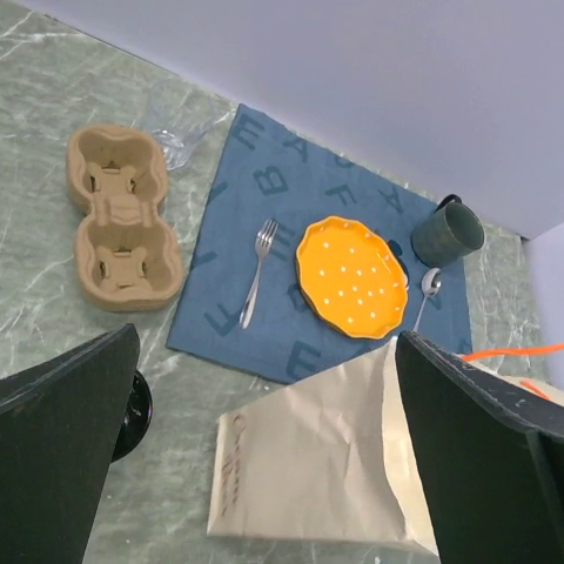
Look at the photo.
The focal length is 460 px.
Suppose a fan blew on the cup from the side that faces the centre of the picture. Which way would it get pushed, right or left?
Right
Sliding the cup straight sideways out of the frame, which way is the shorter trip, left or right?
Right
